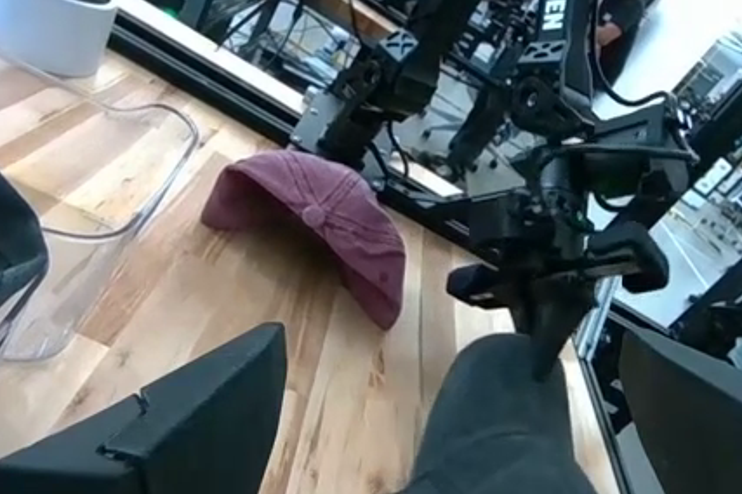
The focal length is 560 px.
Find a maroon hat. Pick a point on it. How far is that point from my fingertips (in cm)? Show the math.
Where the fingertips would meet: pixel (470, 357), depth ≈ 11.0 cm
Maroon hat: pixel (318, 190), depth ≈ 44.9 cm
Forward = object depth - fingertip depth = 44.9 - 11.0 = 33.9 cm
Right of the fingertips ≈ -8.9 cm
Down from the fingertips ≈ -7.3 cm
Distance = √(forward² + right² + down²) = √(33.9² + (-8.9)² + (-7.3)²) = 35.8 cm
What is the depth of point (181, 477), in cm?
6.7
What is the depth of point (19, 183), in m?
0.408
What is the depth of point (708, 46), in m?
4.294
